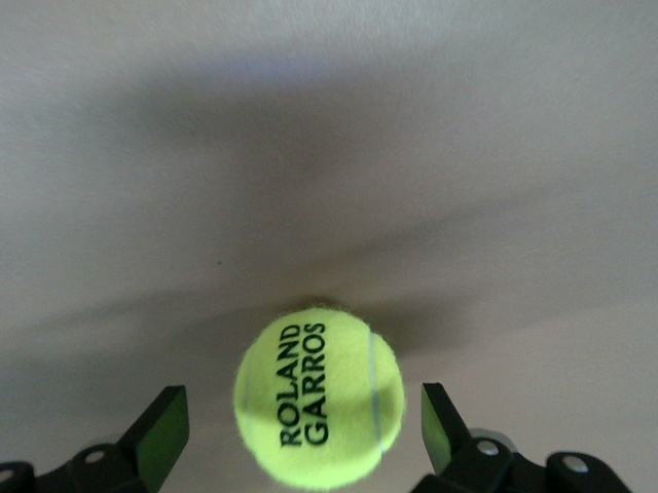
Q: does the spot at pixel <120, 264> exceed 34 cm in distance from the camera
a: No b: Yes
A: a
Q: does the spot at pixel <155, 49> exceed 21 cm in distance from the camera
a: No b: Yes
A: a
Q: does the spot at pixel <527, 74> exceed 9.5 cm in distance from the camera
a: No b: Yes
A: b
Q: does the spot at pixel <180, 440> exceed 33 cm in distance from the camera
a: Yes b: No
A: b
Q: does the spot at pixel <160, 368> exceed 10 cm in distance from the camera
a: No b: Yes
A: b
Q: does the spot at pixel <404, 74> exceed 20 cm in distance from the camera
a: Yes b: No
A: b
Q: Report the point-to-point distance between the spot at pixel <160, 368> and the spot at pixel <180, 440>.
a: 6.6 cm b: 9.3 cm
A: a
